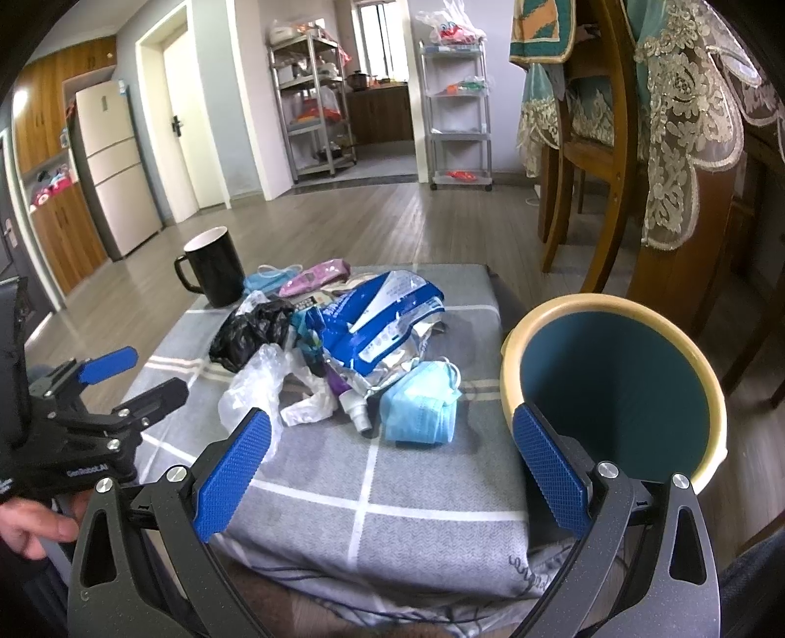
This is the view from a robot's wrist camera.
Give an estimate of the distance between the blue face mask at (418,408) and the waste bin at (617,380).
The direct distance between the blue face mask at (418,408) and the waste bin at (617,380) works out to 306 mm.
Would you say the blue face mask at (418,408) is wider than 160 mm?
no
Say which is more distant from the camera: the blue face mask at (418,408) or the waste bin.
Ranking the blue face mask at (418,408) and the waste bin by depth, the farther comes out as the waste bin.
